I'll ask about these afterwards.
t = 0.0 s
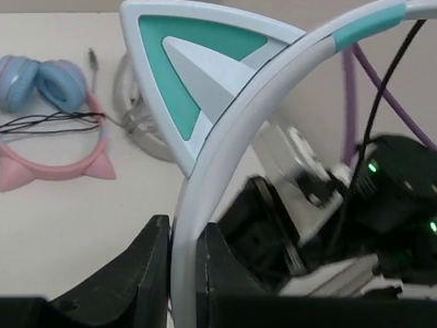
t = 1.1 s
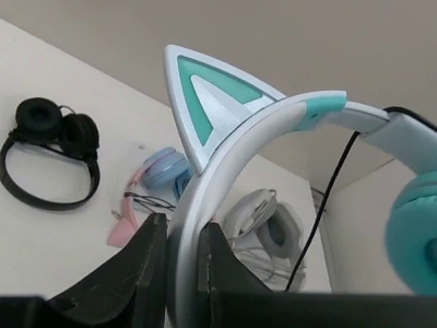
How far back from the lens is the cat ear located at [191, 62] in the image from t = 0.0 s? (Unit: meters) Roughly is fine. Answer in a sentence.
The z-distance from the camera to the cat ear located at [191, 62] in the image from t = 0.0 s is 0.11m.

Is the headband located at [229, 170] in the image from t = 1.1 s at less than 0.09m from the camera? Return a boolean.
false

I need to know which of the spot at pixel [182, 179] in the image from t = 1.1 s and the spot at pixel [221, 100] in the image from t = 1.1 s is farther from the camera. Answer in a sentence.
Between the spot at pixel [182, 179] in the image from t = 1.1 s and the spot at pixel [221, 100] in the image from t = 1.1 s, the one lying at greater depth is the spot at pixel [182, 179] in the image from t = 1.1 s.

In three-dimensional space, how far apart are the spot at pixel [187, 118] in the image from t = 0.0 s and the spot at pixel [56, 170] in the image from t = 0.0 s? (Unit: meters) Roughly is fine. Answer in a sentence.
The spot at pixel [187, 118] in the image from t = 0.0 s and the spot at pixel [56, 170] in the image from t = 0.0 s sit about 0.54m from each other.

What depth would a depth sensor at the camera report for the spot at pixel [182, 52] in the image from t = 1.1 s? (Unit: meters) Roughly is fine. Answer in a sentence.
The distance from the camera to the spot at pixel [182, 52] in the image from t = 1.1 s is 0.17m.

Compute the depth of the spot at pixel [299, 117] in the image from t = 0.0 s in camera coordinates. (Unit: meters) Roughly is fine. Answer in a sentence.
From the lens, the spot at pixel [299, 117] in the image from t = 0.0 s is about 1.00m away.

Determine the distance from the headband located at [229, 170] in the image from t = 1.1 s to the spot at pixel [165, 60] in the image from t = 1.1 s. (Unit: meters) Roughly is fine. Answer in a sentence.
Between the headband located at [229, 170] in the image from t = 1.1 s and the spot at pixel [165, 60] in the image from t = 1.1 s, the distance is 0.05m.

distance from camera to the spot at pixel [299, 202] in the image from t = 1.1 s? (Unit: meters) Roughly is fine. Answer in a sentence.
Seen from the camera, the spot at pixel [299, 202] in the image from t = 1.1 s lies at a depth of 1.09m.

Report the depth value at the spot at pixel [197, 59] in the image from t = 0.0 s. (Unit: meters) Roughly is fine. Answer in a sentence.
The camera is separated from the spot at pixel [197, 59] in the image from t = 0.0 s by 0.11m.

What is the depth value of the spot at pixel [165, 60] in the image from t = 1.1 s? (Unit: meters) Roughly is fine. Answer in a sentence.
The z-distance from the camera to the spot at pixel [165, 60] in the image from t = 1.1 s is 0.16m.

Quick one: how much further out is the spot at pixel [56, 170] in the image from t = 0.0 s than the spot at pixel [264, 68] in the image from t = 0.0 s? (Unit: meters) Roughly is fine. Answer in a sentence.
The spot at pixel [56, 170] in the image from t = 0.0 s sits deeper in the scene than the spot at pixel [264, 68] in the image from t = 0.0 s, by 0.49m.

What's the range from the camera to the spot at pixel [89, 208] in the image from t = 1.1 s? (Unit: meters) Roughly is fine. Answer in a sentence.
The spot at pixel [89, 208] in the image from t = 1.1 s sits 0.67m from the camera.

